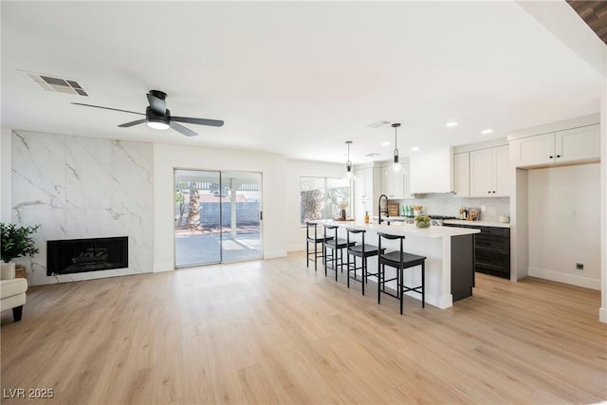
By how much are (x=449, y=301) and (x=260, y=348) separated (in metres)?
2.46

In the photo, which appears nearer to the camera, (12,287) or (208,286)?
(12,287)

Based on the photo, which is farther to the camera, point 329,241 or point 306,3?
point 329,241

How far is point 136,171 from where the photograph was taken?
4895mm

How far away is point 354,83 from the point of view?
2502mm

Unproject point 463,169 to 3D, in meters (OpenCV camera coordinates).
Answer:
(3.37, -0.70, 5.26)

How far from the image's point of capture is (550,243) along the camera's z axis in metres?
4.25

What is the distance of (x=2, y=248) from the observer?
3576 millimetres

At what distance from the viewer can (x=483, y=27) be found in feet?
5.50

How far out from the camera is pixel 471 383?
1.87m

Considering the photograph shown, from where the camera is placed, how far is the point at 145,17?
160 centimetres

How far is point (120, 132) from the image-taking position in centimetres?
424

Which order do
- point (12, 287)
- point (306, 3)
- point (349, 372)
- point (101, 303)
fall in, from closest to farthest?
point (306, 3) < point (349, 372) < point (12, 287) < point (101, 303)

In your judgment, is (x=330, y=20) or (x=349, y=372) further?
(x=349, y=372)

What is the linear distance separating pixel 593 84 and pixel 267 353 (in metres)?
4.20

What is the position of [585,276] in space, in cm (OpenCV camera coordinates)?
(439, 115, 388)

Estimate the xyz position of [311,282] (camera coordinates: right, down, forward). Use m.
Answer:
(0.14, 1.36, 4.25)

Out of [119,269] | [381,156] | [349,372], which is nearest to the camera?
[349,372]

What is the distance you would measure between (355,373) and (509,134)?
4641 millimetres

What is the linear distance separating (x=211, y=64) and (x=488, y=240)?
5.20 meters

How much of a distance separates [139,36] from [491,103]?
12.1 ft

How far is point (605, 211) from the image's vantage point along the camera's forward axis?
8.99 ft

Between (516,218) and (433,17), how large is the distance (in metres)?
4.09
